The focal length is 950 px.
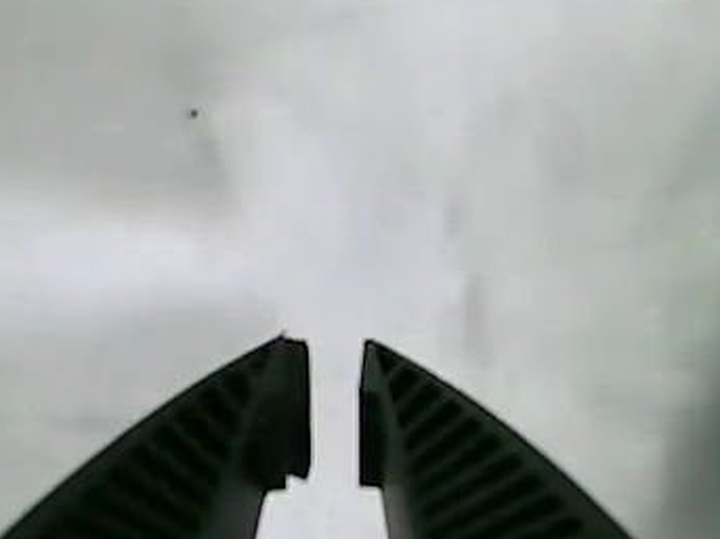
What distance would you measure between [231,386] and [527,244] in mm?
51

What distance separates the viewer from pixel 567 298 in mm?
150

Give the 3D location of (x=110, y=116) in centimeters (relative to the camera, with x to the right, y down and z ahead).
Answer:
(-3.5, -2.1, 13.1)

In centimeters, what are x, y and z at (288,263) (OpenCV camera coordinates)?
(-1.1, -0.1, 14.5)

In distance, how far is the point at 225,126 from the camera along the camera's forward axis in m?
0.132

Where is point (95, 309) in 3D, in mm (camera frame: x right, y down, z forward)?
(-42, 6, 150)

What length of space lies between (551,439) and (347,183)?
6.3 cm

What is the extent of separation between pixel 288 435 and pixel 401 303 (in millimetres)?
36

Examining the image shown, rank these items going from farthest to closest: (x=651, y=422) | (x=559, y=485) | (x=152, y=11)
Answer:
(x=651, y=422) → (x=152, y=11) → (x=559, y=485)

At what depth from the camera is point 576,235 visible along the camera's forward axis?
0.143 m

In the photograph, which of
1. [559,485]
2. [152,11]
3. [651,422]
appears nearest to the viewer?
[559,485]

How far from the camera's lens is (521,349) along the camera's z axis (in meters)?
0.156

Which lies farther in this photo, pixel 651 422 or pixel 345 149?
pixel 651 422

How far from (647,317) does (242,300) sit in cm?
6.5

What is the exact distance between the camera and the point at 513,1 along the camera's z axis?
0.122 meters

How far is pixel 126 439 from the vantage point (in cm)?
10.8

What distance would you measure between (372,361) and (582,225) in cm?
4.0

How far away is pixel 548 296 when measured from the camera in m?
0.150

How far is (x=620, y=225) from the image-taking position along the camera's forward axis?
14.2 centimetres

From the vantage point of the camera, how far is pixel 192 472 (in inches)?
4.10

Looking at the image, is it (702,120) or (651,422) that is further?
(651,422)
